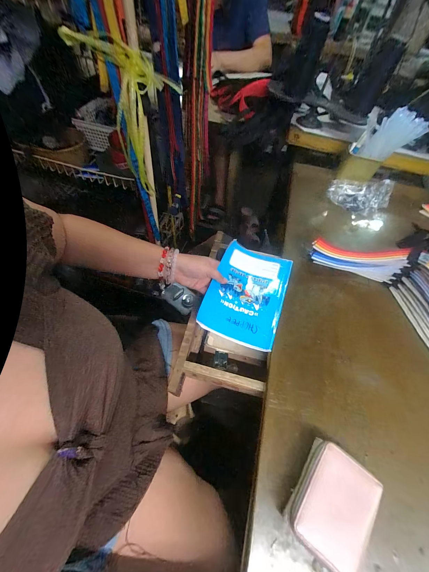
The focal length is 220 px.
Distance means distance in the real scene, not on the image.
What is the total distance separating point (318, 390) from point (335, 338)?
0.104 meters

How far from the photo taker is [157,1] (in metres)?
0.431

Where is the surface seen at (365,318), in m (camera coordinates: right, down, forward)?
(0.303, 0.065, 0.435)

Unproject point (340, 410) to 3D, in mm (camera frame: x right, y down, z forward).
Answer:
(200, 197, 346)

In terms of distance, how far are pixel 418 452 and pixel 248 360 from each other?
0.293 metres

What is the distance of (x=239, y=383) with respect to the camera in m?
0.379

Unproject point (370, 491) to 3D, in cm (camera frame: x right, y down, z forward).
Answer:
(19.3, 25.4, 26.9)

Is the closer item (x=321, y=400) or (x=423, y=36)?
(x=321, y=400)

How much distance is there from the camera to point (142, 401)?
1.225 ft

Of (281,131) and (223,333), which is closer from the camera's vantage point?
(223,333)

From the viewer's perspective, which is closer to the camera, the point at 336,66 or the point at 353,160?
the point at 353,160

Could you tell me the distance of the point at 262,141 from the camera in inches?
33.95

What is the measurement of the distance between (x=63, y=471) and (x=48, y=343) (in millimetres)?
103

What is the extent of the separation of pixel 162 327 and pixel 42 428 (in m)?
0.356

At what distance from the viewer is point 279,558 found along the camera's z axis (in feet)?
0.862

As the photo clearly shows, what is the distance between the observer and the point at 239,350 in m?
0.484

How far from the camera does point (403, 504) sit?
297 mm

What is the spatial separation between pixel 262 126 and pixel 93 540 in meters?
1.106

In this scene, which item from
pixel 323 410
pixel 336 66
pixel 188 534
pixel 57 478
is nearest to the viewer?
pixel 57 478

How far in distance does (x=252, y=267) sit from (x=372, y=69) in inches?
30.55

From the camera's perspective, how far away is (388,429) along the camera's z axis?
0.336 m

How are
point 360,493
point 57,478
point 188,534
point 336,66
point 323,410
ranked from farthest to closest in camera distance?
1. point 336,66
2. point 188,534
3. point 323,410
4. point 360,493
5. point 57,478

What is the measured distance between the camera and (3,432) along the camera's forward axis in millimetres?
151
